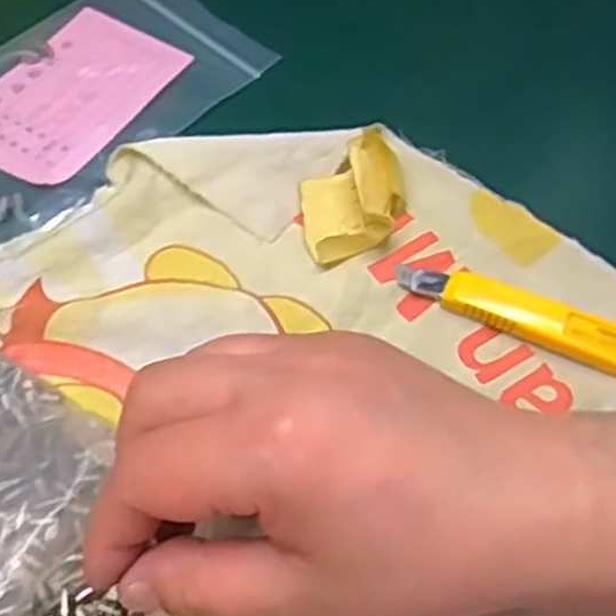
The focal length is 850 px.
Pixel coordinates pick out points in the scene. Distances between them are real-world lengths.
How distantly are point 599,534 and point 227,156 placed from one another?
0.210 meters

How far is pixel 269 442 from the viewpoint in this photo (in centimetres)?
20.1

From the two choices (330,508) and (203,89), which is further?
(203,89)

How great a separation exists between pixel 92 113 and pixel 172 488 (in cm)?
22.6

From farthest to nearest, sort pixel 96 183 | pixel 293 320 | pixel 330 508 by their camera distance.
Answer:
pixel 96 183
pixel 293 320
pixel 330 508

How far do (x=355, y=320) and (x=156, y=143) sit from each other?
11.0 cm

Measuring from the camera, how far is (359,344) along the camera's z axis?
23.7 cm

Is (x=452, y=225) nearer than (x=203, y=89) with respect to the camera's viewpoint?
Yes

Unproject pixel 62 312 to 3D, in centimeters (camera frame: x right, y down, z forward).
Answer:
(-8.9, 0.1, 31.9)

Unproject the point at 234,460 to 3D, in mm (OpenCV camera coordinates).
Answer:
(-17, 35, 202)

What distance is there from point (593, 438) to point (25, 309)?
0.685 feet

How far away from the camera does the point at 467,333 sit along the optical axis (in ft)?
1.043

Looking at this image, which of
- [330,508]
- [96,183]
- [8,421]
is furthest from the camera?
[96,183]

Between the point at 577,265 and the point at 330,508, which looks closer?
the point at 330,508

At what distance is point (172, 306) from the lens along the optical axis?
0.318 metres

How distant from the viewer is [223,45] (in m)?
0.401

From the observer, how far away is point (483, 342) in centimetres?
31.6

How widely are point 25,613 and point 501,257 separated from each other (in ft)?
0.687

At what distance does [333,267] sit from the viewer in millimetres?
333

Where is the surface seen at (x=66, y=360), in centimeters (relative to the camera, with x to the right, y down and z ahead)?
(-8.7, 1.9, 31.6)

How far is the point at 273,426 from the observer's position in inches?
7.96

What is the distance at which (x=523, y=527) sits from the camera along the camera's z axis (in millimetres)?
209

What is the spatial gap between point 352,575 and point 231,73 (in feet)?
0.846
